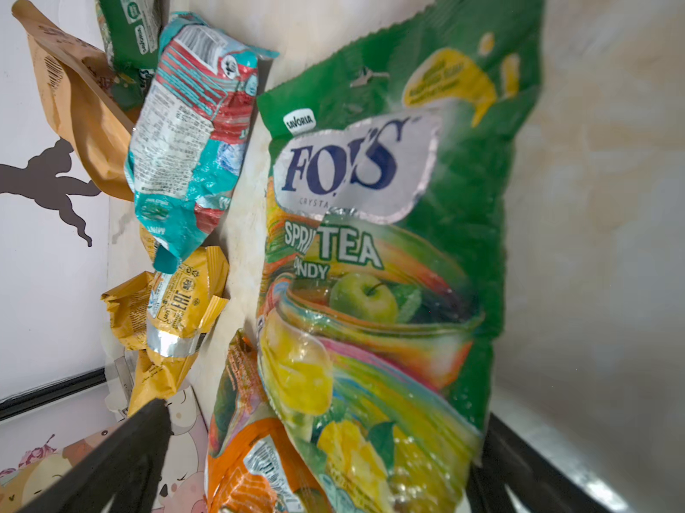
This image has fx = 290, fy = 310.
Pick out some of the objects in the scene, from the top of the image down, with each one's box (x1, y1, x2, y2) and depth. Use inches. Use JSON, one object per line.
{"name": "green snack package", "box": [96, 0, 161, 93], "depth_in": 9.0}
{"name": "brown paper pouch", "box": [12, 0, 138, 201], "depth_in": 8.5}
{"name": "teal snack package", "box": [125, 12, 277, 274], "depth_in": 6.5}
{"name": "yellow snack package", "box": [147, 246, 228, 359], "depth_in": 8.5}
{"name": "yellow snack package", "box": [101, 271, 154, 350], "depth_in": 11.1}
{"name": "yellow snack package", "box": [128, 349, 198, 416], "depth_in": 9.2}

